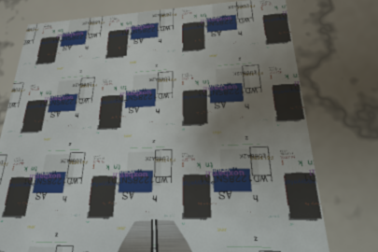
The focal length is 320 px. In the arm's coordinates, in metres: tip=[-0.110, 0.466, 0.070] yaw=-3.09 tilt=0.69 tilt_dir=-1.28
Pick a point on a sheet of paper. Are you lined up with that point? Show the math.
Sheet of paper: pixel (159, 152)
Spot straight below the gripper: (169, 235)
Offset right in the picture: about -0.005 m
Offset up in the picture: about 0.050 m
Picture right, in the arm's axes = (cos(yaw), sin(yaw)) = (cos(-3.09), sin(-3.09)) = (-0.999, -0.052)
Picture up, in the arm's axes = (-sin(yaw), cos(yaw)) = (0.052, -0.999)
Move = offset right * picture right + offset up * picture up = -0.005 * (-0.999, -0.052) + 0.050 * (0.052, -0.999) = (0.008, -0.050) m
Goal = tip + move = (-0.110, 0.466) + (0.008, -0.050) = (-0.102, 0.416) m
Length of the move = sqrt(0.008^2 + (-0.050)^2) = 0.051 m
Lined up (within 0.02 m)? 0.051 >= 0.02, so no
